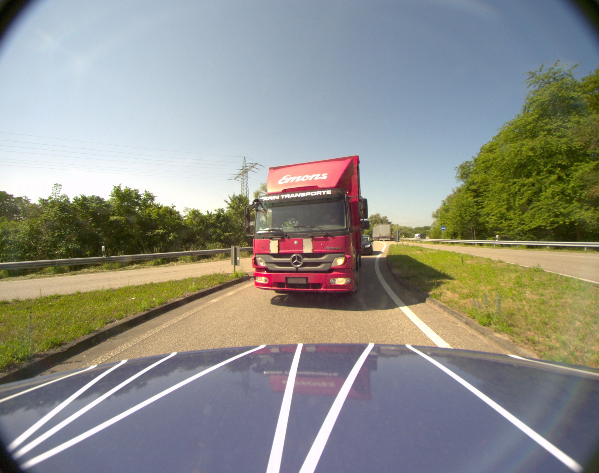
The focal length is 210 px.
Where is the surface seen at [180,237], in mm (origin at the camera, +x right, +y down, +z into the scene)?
(-11455, -136, 19979)

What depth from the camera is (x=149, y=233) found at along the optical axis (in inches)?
715

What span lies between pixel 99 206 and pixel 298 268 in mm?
18837

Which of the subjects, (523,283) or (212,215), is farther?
(212,215)

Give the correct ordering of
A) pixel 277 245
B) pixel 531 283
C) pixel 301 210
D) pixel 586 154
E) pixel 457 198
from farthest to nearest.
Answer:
pixel 457 198
pixel 586 154
pixel 531 283
pixel 301 210
pixel 277 245

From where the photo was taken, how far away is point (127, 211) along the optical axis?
55.3ft

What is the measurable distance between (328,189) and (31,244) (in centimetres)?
2460

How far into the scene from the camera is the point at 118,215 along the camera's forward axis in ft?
55.2

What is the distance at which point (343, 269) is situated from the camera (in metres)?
4.02

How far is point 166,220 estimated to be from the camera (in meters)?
18.0

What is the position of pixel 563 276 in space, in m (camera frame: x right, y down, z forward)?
(8.77, 1.26, 7.01)

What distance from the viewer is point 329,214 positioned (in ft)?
17.7

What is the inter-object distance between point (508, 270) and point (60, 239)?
85.4 feet

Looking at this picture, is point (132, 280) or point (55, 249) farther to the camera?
point (55, 249)

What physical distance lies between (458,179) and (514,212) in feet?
97.3

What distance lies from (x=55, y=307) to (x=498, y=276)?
12.4 meters

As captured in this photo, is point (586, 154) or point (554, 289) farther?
point (586, 154)

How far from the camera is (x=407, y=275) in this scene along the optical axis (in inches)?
295

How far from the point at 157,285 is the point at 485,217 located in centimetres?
3843

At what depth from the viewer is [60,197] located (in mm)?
14620

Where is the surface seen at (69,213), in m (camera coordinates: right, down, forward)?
(-15.88, -1.74, 14.45)

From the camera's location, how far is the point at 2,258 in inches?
593

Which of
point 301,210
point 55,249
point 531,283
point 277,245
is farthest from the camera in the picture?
point 55,249
